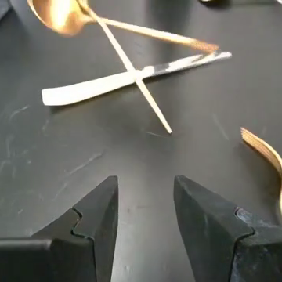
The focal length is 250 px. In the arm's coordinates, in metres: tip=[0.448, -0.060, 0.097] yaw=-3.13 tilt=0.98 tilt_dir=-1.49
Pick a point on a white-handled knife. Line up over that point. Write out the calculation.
White-handled knife: at (104, 82)
Where the gripper would land: (150, 246)
Error right in the image ≈ -0.041 m
Error up in the image ≈ 0.176 m
Image right, in the arm's axes = (cos(yaw), sin(yaw)) = (cos(-3.13), sin(-3.13)) = (-1.000, -0.012)
Image up, in the arm's axes = (-sin(yaw), cos(yaw)) = (0.012, -1.000)
Move = error right × image right + error up × image up = -0.041 × (-1.000, -0.012) + 0.176 × (0.012, -1.000) = (0.043, -0.176) m
New position = tip + move = (0.448, -0.060) + (0.043, -0.176) = (0.491, -0.236) m
Length of the move = √(0.043² + (-0.176)²) = 0.181 m
Lined up before moving (within 0.02 m)? 0.181 ≥ 0.02, so no
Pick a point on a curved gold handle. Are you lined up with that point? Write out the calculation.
Curved gold handle: at (268, 155)
Where the gripper would land: (150, 246)
Error right in the image ≈ 0.103 m
Error up in the image ≈ 0.068 m
Image right, in the arm's axes = (cos(yaw), sin(yaw)) = (cos(-3.13), sin(-3.13)) = (-1.000, -0.012)
Image up, in the arm's axes = (-sin(yaw), cos(yaw)) = (0.012, -1.000)
Move = error right × image right + error up × image up = 0.103 × (-1.000, -0.012) + 0.068 × (0.012, -1.000) = (-0.102, -0.069) m
New position = tip + move = (0.448, -0.060) + (-0.102, -0.069) = (0.346, -0.129) m
Length of the move = √((-0.102)² + (-0.069)²) = 0.123 m
Lined up (within 0.02 m)? 0.123 ≥ 0.02, so no
